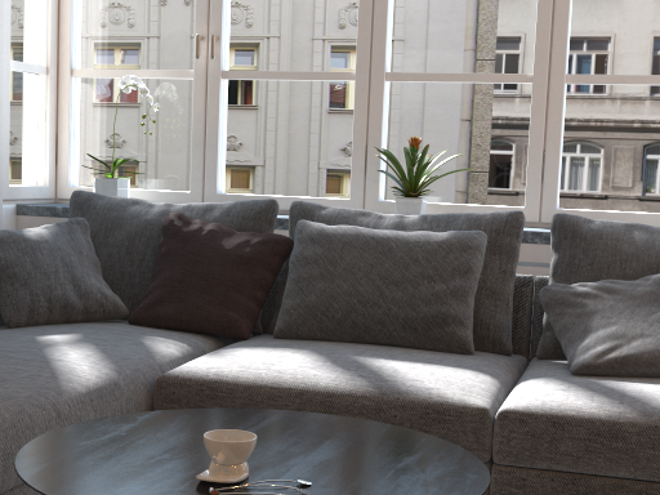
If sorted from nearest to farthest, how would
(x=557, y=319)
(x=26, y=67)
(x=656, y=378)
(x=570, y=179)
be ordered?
(x=656, y=378) → (x=557, y=319) → (x=26, y=67) → (x=570, y=179)

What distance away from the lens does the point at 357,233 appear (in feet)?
12.5

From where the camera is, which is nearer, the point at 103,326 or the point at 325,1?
the point at 103,326

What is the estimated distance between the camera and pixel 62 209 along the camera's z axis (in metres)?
4.57

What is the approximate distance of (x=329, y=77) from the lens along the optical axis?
459cm

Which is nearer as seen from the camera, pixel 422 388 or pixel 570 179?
pixel 422 388

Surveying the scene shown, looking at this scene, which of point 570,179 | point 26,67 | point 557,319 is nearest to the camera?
point 557,319

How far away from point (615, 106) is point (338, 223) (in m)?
55.6

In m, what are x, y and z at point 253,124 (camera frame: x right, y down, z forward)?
(-4.27, -6.81, 63.49)

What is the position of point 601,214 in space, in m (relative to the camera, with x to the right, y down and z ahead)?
(1.01, -0.12, 4.33)

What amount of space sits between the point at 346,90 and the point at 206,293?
58.6 metres

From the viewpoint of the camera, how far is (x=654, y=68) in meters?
56.5

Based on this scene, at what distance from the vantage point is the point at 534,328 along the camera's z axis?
3.86 metres

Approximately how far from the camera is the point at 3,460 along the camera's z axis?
96.5 inches

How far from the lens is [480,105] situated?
59.2m

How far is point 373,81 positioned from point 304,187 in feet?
191

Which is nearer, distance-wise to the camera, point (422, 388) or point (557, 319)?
point (422, 388)

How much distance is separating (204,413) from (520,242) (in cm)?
175

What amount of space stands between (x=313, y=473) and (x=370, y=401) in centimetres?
108

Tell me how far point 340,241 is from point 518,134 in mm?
56754

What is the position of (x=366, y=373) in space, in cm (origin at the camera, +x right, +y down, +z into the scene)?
(10, 35, 321)

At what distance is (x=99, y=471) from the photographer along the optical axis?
1906 millimetres

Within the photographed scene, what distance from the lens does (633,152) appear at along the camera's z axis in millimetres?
56974
